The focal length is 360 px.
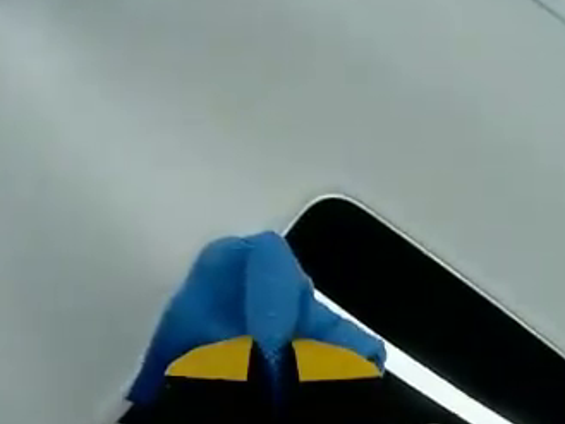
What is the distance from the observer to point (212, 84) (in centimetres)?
18.6

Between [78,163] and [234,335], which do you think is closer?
[234,335]

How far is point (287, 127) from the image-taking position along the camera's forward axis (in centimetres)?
17.7

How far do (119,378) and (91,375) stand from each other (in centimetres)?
1.4

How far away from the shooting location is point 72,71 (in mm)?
193

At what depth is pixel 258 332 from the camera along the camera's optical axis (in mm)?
110

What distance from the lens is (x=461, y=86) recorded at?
187mm

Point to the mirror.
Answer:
(457, 342)

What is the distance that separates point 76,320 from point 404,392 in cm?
14.7

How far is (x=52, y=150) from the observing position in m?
0.173

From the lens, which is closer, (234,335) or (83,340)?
(234,335)

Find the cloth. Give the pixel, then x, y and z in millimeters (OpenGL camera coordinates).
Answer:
(243, 299), at (-13, -29, -117)

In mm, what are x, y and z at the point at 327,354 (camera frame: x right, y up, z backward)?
(13, -42, -100)

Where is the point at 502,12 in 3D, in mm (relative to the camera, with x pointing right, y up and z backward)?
(178, 150, -215)

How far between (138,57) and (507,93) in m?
0.232

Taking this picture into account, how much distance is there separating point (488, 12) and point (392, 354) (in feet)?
0.814

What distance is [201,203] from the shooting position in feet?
0.536

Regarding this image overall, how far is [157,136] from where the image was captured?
0.176m

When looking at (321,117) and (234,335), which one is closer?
(234,335)
